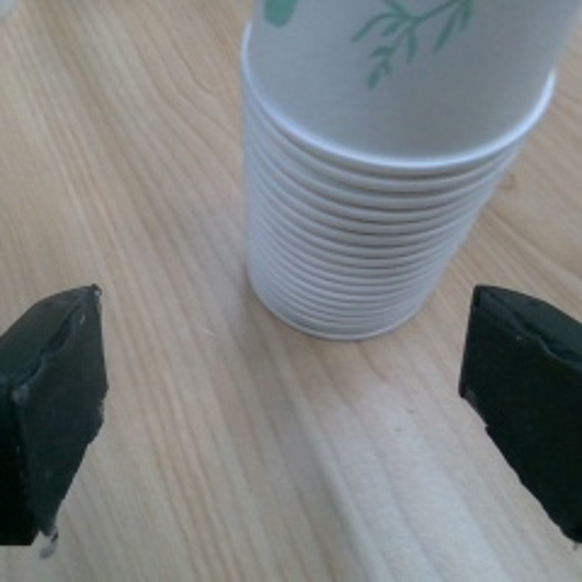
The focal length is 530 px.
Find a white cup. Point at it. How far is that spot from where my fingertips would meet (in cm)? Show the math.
Where the fingertips would meet: pixel (283, 321), depth ≈ 11.2 cm
White cup: pixel (386, 100), depth ≈ 9.8 cm
Ahead = object depth − fingertip depth = 9.8 − 11.2 = -1.4 cm
Right of the fingertips ≈ 1.8 cm
Down from the fingertips ≈ -4.2 cm
Straight-line distance = √(ahead² + right² + down²) = √((-1.4)² + 1.8² + (-4.2)²) = 4.8 cm
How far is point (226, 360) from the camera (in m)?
0.19
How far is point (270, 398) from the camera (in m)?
0.18
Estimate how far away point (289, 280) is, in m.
0.17
